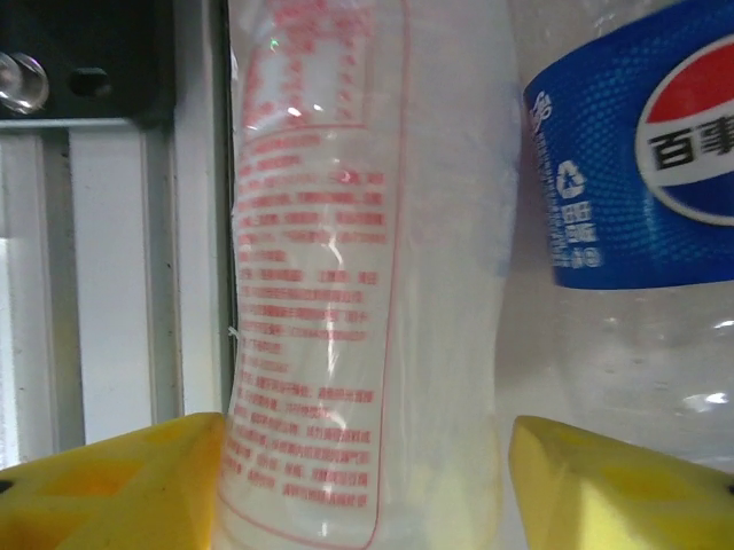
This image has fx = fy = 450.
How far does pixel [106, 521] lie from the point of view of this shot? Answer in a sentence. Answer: Measured from the camera, pixel [106, 521] is 5.5cm away.
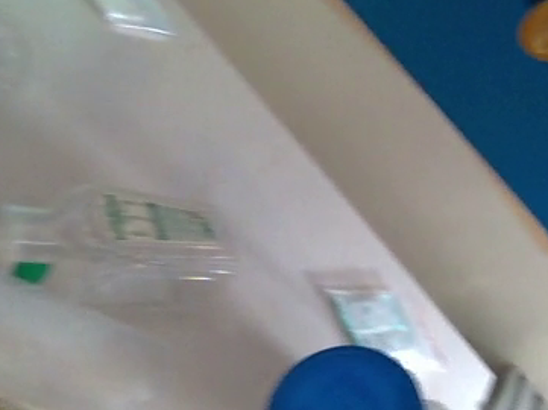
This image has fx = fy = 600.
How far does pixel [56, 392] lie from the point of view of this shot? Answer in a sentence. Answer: Measured from the camera, pixel [56, 392] is 23.2cm away.
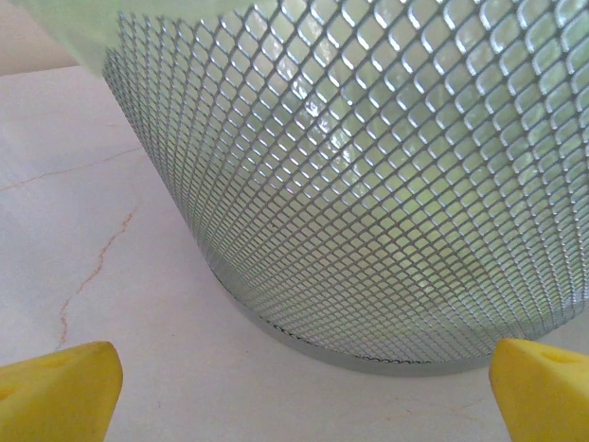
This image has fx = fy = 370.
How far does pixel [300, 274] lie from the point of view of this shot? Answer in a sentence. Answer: Measured from the camera, pixel [300, 274] is 10.5cm away.
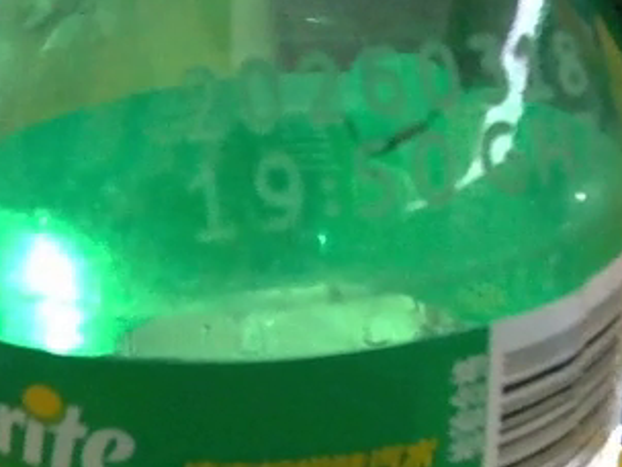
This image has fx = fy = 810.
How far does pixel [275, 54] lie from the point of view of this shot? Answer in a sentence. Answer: Measured from the camera, pixel [275, 54] is 4.7cm away.
